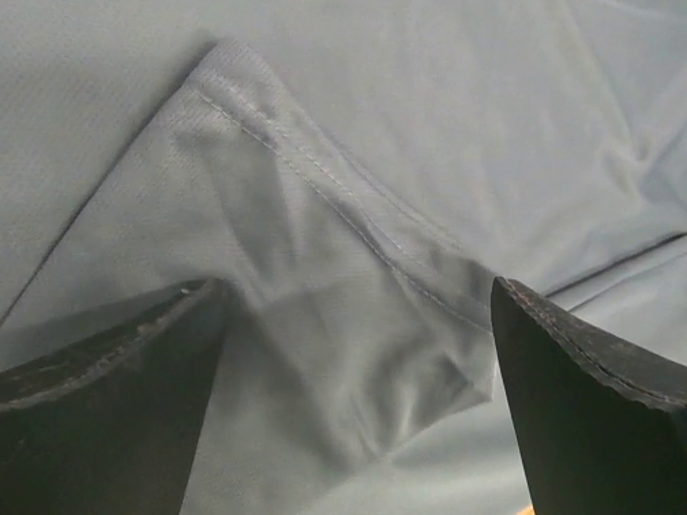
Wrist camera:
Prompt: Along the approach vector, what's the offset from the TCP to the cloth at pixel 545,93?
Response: 11.1cm

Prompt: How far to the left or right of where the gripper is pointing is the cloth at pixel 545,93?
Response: Right: 7.9cm

